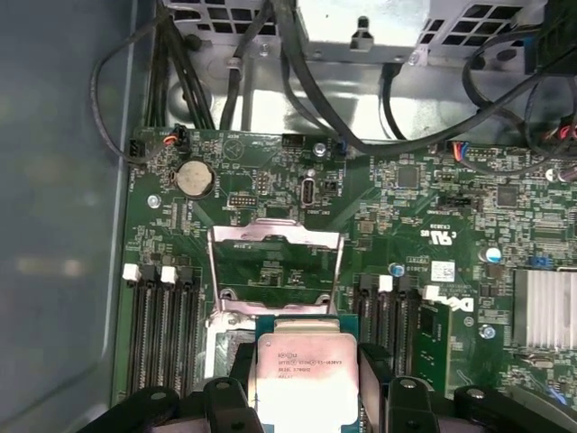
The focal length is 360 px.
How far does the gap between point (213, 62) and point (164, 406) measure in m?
0.203

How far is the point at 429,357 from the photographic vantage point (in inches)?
7.11

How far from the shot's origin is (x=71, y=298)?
16.5 centimetres

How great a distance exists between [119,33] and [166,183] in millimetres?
84

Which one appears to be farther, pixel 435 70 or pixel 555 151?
pixel 435 70

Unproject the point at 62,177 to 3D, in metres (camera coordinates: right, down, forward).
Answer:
(-0.097, -0.019, 0.153)

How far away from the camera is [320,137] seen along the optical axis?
210mm

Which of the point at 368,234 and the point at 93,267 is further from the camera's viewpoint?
the point at 368,234

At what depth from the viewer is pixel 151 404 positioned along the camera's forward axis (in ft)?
0.330

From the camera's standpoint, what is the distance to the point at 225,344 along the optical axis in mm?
199

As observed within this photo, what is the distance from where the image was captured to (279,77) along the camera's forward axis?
0.741ft

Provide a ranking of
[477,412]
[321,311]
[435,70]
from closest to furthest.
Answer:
1. [477,412]
2. [321,311]
3. [435,70]

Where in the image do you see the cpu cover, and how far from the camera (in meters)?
[275,227], 0.203 meters

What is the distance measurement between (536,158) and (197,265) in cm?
20.6

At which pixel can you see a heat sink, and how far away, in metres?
(545, 308), 0.191 metres

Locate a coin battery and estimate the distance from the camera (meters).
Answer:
(191, 179), 0.203 meters

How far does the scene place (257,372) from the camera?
0.503ft

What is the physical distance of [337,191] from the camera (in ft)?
0.679

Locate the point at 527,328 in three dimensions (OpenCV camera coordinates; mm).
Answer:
(130, 58, 190)

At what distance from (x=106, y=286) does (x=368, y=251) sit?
0.147 m
